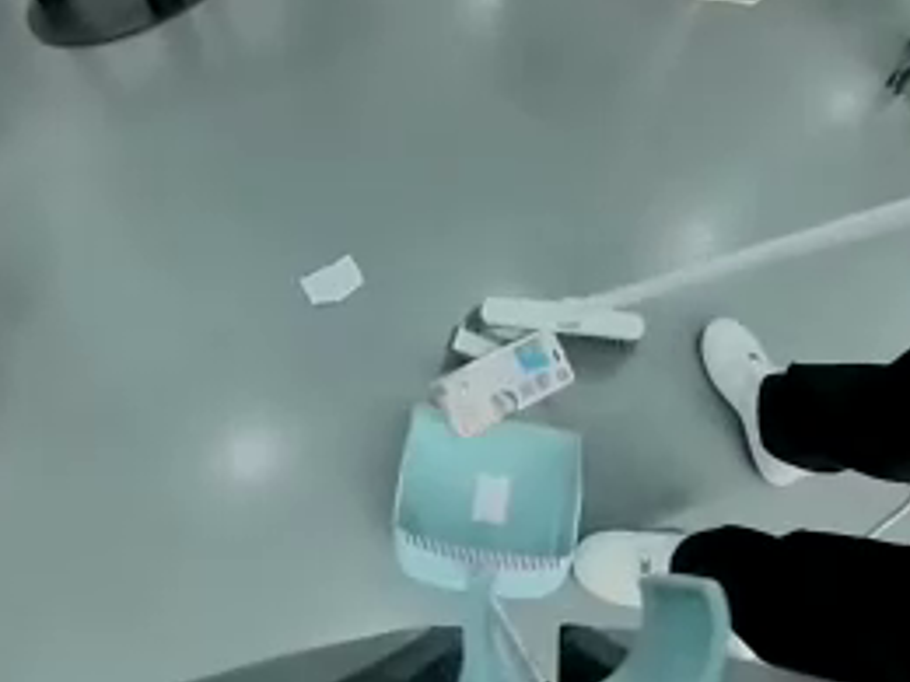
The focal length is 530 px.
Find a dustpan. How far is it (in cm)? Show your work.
Position in the image: (495, 501)
Opposite edges: (396, 491), (576, 520)
Span in pixels = √((576 - 396)² + (520 - 491)²) = 182 px
Real span ≈ 25.7 cm
Depth = focal length · real span / span in pixels = 530 · 25.7 / 182 = 74.8 cm
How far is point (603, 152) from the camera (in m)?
0.95
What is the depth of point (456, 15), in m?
1.01
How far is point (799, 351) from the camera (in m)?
0.90
